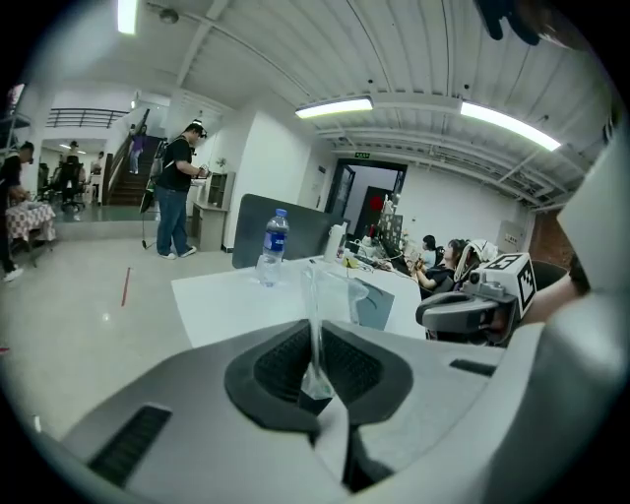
real distance the spot at pixel [210, 157] to the spot at pixel [283, 306] - 3.88 meters
lens-to-spot at pixel [192, 283] distance - 0.33 meters
the spot at pixel [427, 206] compared to the spot at pixel [344, 117], nearer - the spot at pixel [344, 117]
farther of the spot at pixel [283, 306] and the spot at pixel [225, 122] - the spot at pixel [225, 122]
viewer distance to the spot at pixel [210, 157] - 2.60 meters
measured depth of the spot at pixel [201, 159] - 2.83 meters
